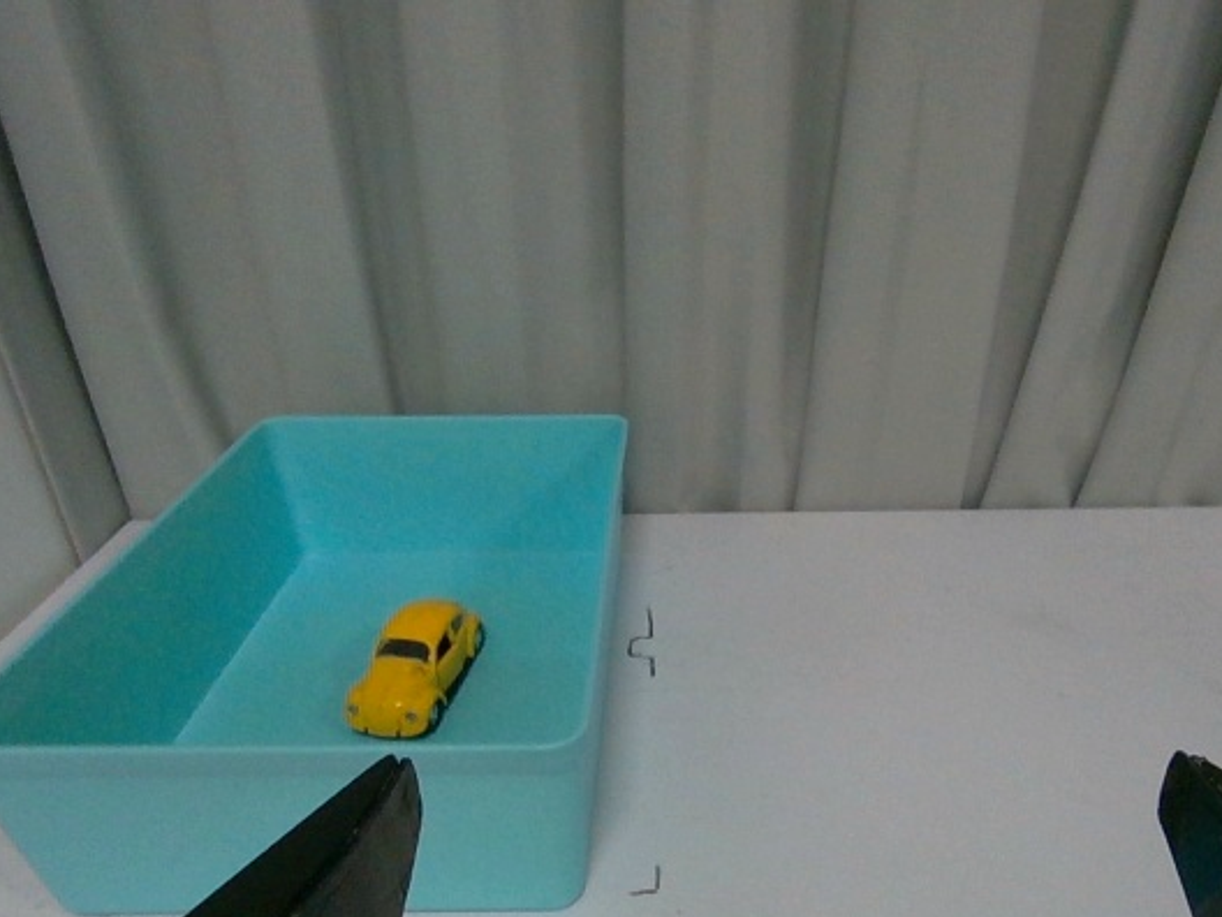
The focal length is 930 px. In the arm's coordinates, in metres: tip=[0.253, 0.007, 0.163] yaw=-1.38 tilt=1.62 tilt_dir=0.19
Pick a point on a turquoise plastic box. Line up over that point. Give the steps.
Turquoise plastic box: at (512, 811)
Where the gripper would land: below the image
Offset right in the image: about -0.072 m
Offset up in the image: about 0.181 m
Image right, in the arm's axes = (cos(yaw), sin(yaw)) = (cos(-1.38), sin(-1.38)) = (0.190, -0.982)
Image up, in the arm's axes = (-sin(yaw), cos(yaw)) = (0.982, 0.190)
Move = offset right * image right + offset up * image up = -0.072 * (0.190, -0.982) + 0.181 * (0.982, 0.190) = (0.164, 0.105) m
Goal = tip + move = (0.253, 0.007) + (0.164, 0.105) = (0.417, 0.112) m
Distance to move = sqrt(0.164^2 + 0.105^2) = 0.195 m
Lined up already (within 0.02 m)? 0.195 >= 0.02, so no
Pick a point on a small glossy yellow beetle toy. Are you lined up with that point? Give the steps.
Small glossy yellow beetle toy: at (413, 663)
Where the gripper would land: below the image
Offset right in the image: about -0.143 m
Offset up in the image: about 0.304 m
Image right, in the arm's axes = (cos(yaw), sin(yaw)) = (cos(-1.38), sin(-1.38)) = (0.190, -0.982)
Image up, in the arm's axes = (-sin(yaw), cos(yaw)) = (0.982, 0.190)
Move = offset right * image right + offset up * image up = -0.143 * (0.190, -0.982) + 0.304 * (0.982, 0.190) = (0.271, 0.198) m
Goal = tip + move = (0.253, 0.007) + (0.271, 0.198) = (0.524, 0.205) m
Distance to move = sqrt(0.271^2 + 0.198^2) = 0.336 m
Lined up (within 0.02 m)? 0.336 >= 0.02, so no
